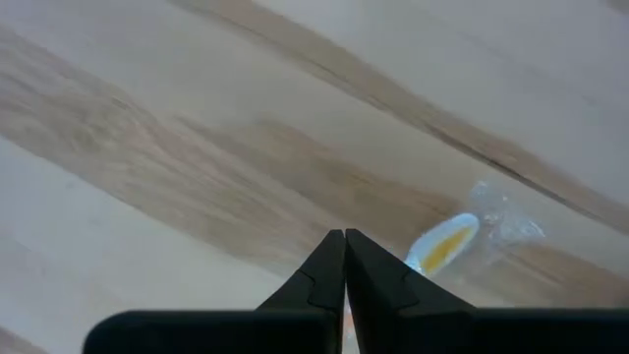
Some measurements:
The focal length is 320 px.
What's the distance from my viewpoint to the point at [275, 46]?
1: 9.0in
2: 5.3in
2
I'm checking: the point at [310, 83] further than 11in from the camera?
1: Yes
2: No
2
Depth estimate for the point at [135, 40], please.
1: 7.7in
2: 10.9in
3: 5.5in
3
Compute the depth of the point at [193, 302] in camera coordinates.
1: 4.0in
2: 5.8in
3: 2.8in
2
